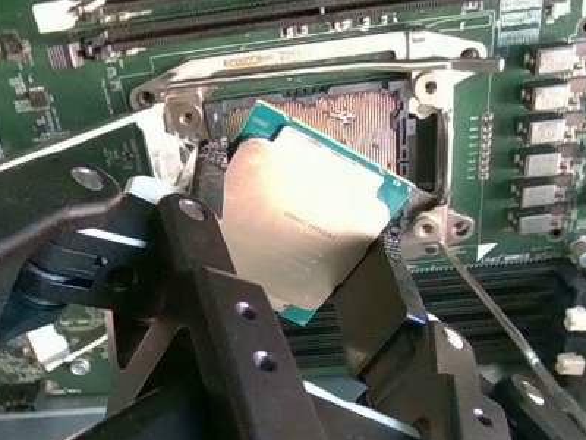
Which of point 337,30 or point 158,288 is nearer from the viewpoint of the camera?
point 158,288

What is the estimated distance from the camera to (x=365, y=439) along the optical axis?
8.3 centimetres

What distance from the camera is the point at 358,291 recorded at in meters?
0.150

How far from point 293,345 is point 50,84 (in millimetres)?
123

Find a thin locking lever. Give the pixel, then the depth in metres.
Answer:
[514, 336], 0.161 metres

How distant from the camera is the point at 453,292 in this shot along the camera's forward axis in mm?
208

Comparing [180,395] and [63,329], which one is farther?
[63,329]

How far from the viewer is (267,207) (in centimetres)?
14.5

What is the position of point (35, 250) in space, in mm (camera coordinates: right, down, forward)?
(-40, 5, 87)

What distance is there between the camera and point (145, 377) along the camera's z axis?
90 mm

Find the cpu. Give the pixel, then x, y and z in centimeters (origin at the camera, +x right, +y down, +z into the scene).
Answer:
[317,213], at (0.6, -0.2, 14.7)

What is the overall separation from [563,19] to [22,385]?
0.230 m

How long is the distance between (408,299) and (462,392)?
0.035 meters

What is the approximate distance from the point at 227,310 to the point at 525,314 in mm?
161

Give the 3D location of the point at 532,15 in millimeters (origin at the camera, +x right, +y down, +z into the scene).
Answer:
(65, -55, 165)

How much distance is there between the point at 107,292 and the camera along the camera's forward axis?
0.342 ft

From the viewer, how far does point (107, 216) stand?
103mm

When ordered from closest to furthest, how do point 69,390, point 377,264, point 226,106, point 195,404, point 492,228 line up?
point 195,404 < point 377,264 < point 226,106 < point 492,228 < point 69,390

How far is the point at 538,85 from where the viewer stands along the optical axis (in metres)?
0.169
